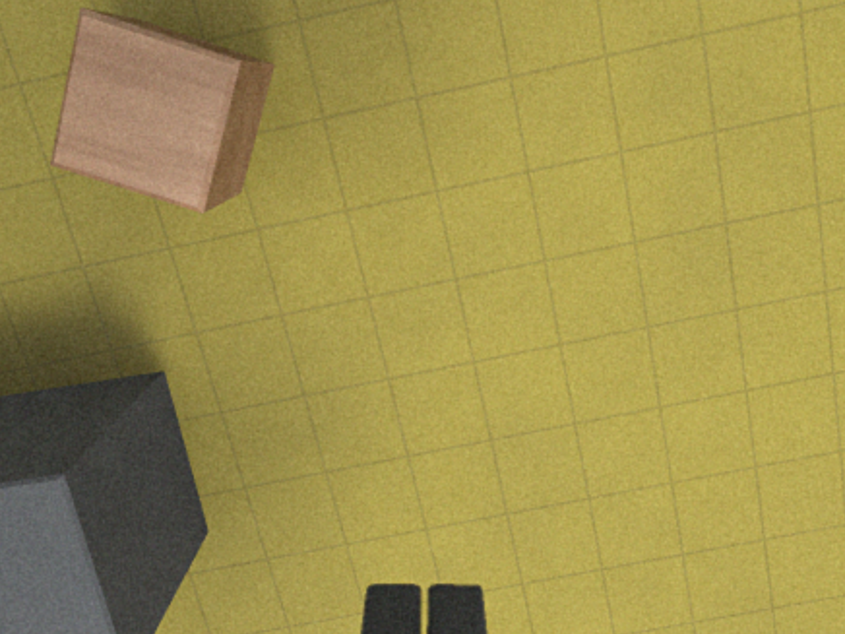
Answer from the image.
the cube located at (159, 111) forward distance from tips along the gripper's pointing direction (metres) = 0.083
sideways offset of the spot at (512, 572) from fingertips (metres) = right by 0.027
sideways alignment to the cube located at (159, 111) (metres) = left by 0.059
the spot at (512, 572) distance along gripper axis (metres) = 0.119
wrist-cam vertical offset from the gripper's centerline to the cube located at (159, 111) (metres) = up by 0.064
